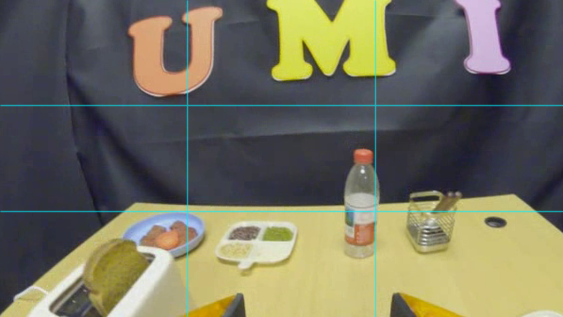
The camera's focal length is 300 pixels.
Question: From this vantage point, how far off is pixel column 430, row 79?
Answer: 77.3 centimetres.

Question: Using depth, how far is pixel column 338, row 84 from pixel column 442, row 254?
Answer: 58.6 centimetres.

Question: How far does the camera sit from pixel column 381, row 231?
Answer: 63.1 centimetres.

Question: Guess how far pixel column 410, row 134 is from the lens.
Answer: 82.9 centimetres.

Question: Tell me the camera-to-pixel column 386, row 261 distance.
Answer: 51.5 centimetres.

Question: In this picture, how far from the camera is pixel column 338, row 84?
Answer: 83.1 centimetres.

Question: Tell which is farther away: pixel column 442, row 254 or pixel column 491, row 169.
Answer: Pixel column 491, row 169.

